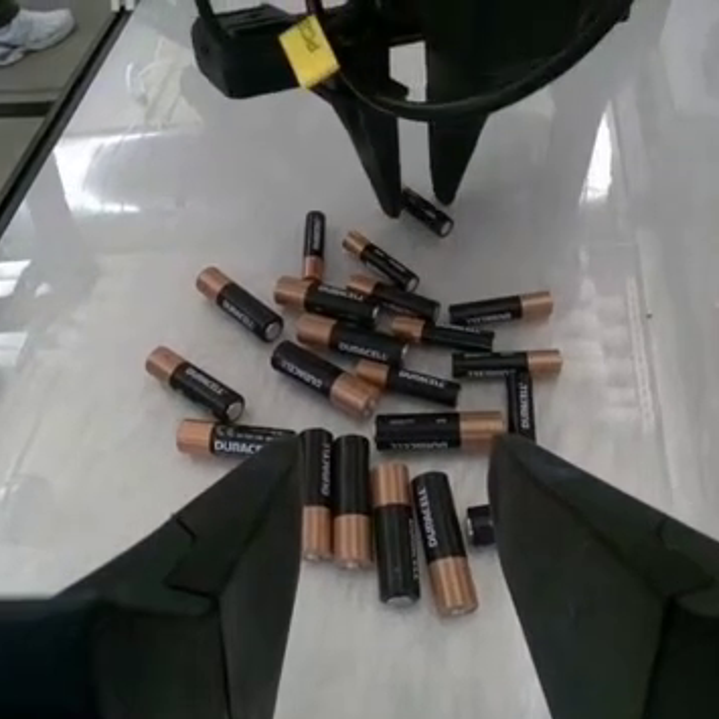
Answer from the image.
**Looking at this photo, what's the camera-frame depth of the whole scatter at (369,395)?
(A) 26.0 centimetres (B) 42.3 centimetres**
A

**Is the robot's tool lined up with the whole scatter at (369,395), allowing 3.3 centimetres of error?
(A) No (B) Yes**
A

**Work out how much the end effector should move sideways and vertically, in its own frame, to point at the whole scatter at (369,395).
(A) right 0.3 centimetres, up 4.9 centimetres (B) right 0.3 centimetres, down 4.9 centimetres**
B

